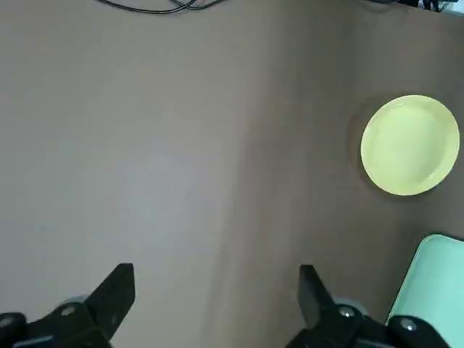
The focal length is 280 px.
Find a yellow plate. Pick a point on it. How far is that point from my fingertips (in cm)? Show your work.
Where the fingertips would meet: pixel (218, 269), depth ≈ 15.6 cm
Yellow plate: pixel (410, 145), depth ≈ 53.4 cm
Ahead = object depth - fingertip depth = 53.4 - 15.6 = 37.8 cm
Right of the fingertips ≈ 34.8 cm
Down from the fingertips ≈ -11.3 cm
Total distance = √(ahead² + right² + down²) = √(37.8² + 34.8² + (-11.3)²) = 52.6 cm
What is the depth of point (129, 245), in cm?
55.4
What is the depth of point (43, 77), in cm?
50.6
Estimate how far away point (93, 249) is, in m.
0.55
